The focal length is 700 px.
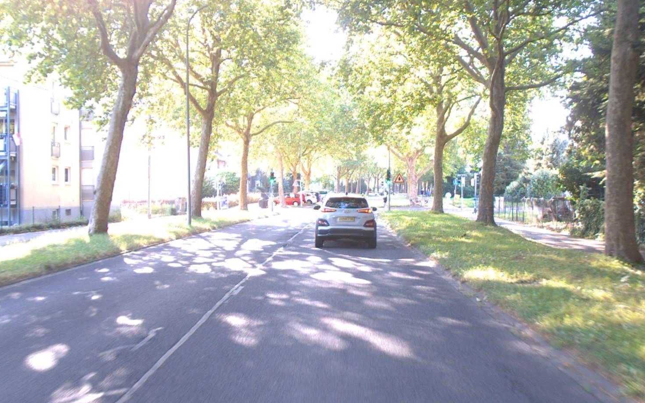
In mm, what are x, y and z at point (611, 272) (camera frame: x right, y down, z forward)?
(5047, 1192, 12135)

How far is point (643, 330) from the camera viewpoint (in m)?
6.94

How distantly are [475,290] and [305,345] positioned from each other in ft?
16.0

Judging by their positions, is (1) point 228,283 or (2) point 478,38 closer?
(1) point 228,283

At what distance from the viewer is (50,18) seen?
61.4ft

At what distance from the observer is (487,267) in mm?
13149

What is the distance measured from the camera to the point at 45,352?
22.5 feet

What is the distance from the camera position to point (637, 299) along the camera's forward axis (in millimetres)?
8916

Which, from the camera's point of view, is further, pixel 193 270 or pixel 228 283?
pixel 193 270

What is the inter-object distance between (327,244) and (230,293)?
10.8 metres

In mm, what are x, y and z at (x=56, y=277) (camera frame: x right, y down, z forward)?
(-4750, 1298, 12821)

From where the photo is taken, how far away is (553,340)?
7.33 meters

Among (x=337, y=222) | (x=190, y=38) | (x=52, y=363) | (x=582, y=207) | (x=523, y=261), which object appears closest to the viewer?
(x=52, y=363)

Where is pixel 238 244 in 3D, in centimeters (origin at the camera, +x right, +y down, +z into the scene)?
(-249, 124, 2110)

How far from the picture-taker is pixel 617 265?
1310cm

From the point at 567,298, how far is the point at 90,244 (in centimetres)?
1391

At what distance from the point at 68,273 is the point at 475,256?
8455 mm

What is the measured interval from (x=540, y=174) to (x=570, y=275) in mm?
65698

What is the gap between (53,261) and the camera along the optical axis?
14.0 m

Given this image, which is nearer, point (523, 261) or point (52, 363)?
point (52, 363)

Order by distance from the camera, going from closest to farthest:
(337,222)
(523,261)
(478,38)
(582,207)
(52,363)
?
(52,363) < (523,261) < (337,222) < (478,38) < (582,207)

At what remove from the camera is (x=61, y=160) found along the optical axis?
4828 centimetres

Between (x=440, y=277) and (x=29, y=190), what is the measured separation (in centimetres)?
3651
